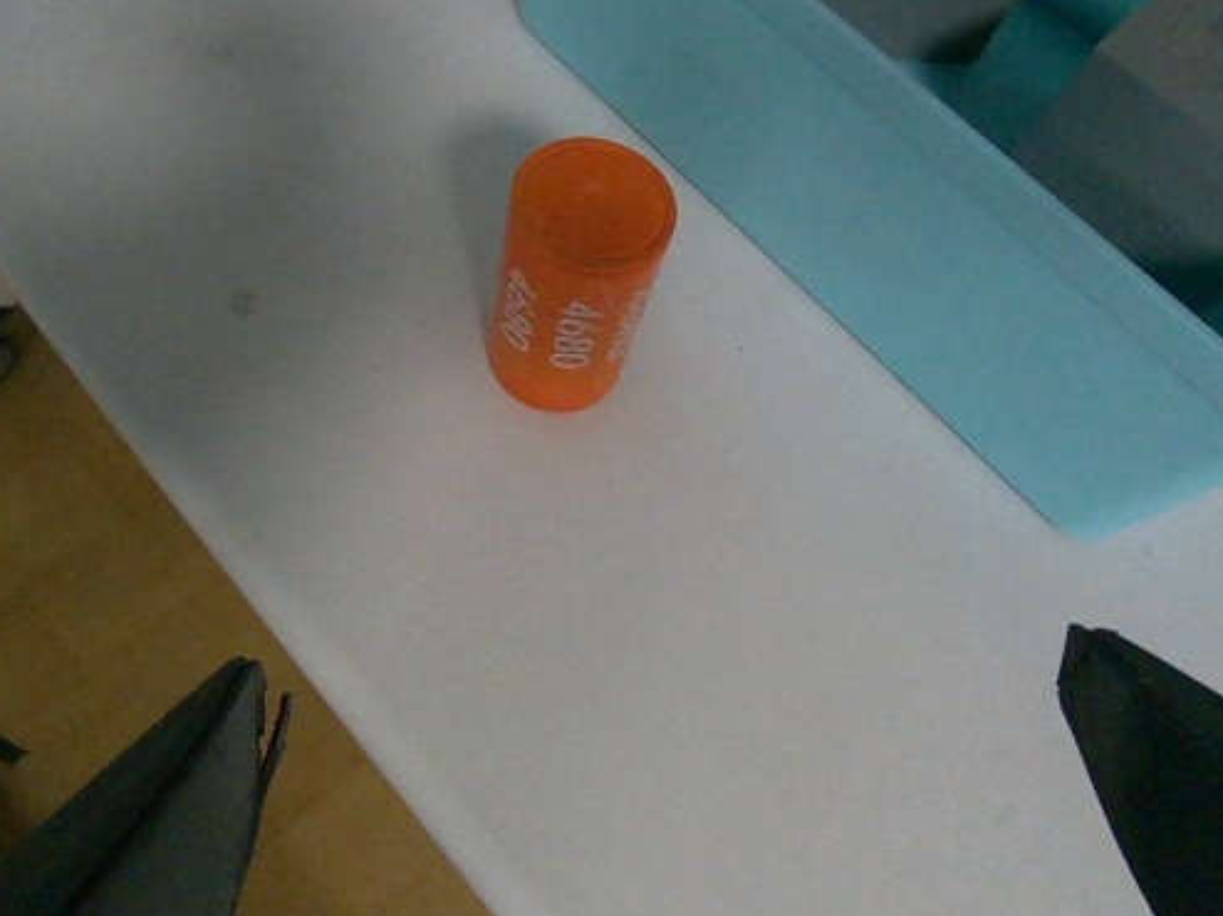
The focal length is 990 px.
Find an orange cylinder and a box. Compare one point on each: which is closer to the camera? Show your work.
Orange cylinder: pixel (590, 221), depth ≈ 26.4 cm
Box: pixel (855, 162), depth ≈ 30.7 cm
Depths: 26.4 < 30.7
Closer to the camera: orange cylinder
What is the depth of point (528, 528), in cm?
31.0
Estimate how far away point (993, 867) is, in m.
0.284
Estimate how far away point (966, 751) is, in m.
0.298
